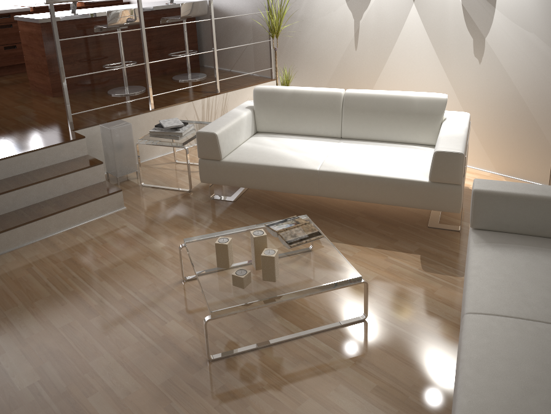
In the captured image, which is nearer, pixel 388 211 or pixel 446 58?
pixel 388 211

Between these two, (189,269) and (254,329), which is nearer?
(254,329)

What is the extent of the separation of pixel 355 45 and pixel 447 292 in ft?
8.78

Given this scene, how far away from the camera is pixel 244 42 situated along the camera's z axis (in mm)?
5859

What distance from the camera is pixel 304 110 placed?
4015mm

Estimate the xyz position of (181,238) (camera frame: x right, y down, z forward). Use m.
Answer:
(-0.61, 0.20, 3.55)

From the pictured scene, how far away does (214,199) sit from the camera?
13.3 ft

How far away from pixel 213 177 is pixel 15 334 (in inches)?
62.3

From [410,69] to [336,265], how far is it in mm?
2426

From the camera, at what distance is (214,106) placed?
5226mm

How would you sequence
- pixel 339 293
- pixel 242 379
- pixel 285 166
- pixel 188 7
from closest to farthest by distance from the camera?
pixel 242 379 < pixel 339 293 < pixel 285 166 < pixel 188 7

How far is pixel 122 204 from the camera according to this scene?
3.97 m

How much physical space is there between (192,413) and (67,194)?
2.19 metres

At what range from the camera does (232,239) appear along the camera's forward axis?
2.98m

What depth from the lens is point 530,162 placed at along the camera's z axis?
4.02 m

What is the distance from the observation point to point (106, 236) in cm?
360

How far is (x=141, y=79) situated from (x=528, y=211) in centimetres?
460

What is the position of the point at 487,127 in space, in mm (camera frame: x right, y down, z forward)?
(1649, -618, 4163)

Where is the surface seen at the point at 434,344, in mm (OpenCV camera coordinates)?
(719, 611, 2559)

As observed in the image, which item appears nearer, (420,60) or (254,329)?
(254,329)

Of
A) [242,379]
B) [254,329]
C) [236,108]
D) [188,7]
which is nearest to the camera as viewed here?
[242,379]

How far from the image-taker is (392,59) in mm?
4554

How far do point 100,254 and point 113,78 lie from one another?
297cm
